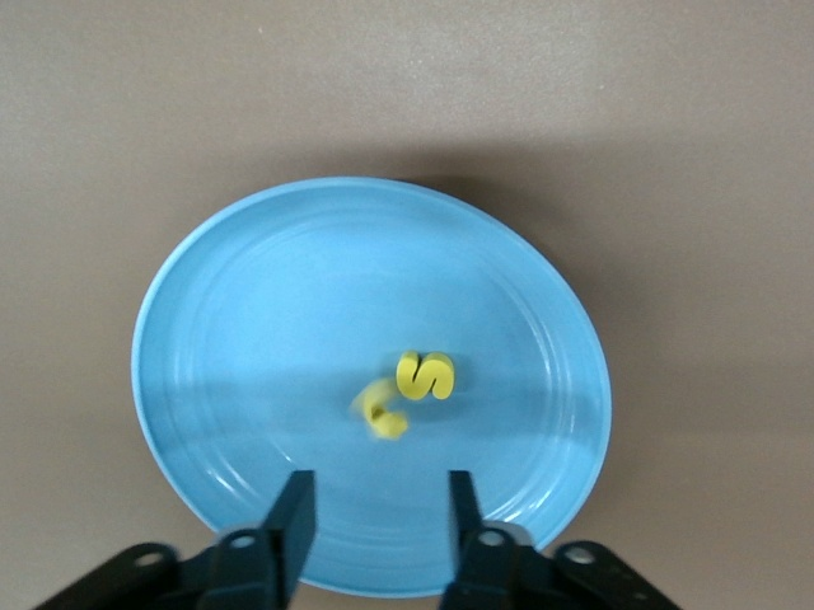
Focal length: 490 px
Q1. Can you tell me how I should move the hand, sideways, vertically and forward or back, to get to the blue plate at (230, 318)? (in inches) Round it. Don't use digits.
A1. left by three inches / up by two inches / forward by two inches

